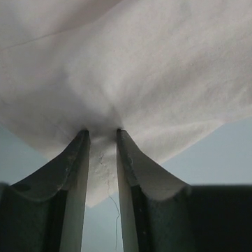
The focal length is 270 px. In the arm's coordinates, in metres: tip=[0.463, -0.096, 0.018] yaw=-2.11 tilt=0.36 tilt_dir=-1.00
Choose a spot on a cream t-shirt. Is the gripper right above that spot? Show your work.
Cream t-shirt: pixel (122, 38)
Where the gripper would land: (100, 136)
Error right in the picture ≈ 0.009 m
Error up in the picture ≈ 0.055 m
Picture right, in the arm's axes = (cos(yaw), sin(yaw)) = (cos(-2.11), sin(-2.11)) = (-0.513, -0.858)
Picture up, in the arm's axes = (-sin(yaw), cos(yaw)) = (0.858, -0.513)
Move = error right * picture right + error up * picture up = 0.009 * (-0.513, -0.858) + 0.055 * (0.858, -0.513) = (0.043, -0.036) m
New position = tip + move = (0.463, -0.096) + (0.043, -0.036) = (0.506, -0.132) m
Distance to move = sqrt(0.043^2 + (-0.036)^2) = 0.056 m
Lined up (within 0.02 m)? 0.056 >= 0.02, so no
